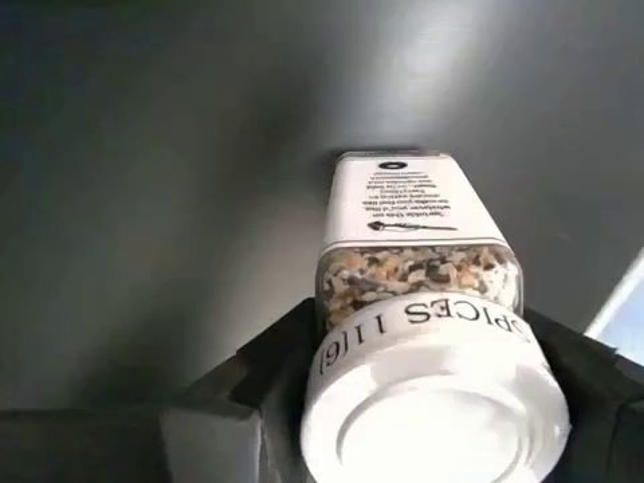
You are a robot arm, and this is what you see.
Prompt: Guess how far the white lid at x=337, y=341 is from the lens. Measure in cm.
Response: 7.3

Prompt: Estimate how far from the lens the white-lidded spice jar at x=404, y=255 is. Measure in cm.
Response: 8.2

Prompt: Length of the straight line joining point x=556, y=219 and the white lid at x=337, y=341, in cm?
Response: 15.0

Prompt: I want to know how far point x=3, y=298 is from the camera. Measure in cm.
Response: 18.1

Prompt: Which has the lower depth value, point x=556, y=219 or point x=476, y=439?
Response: point x=476, y=439

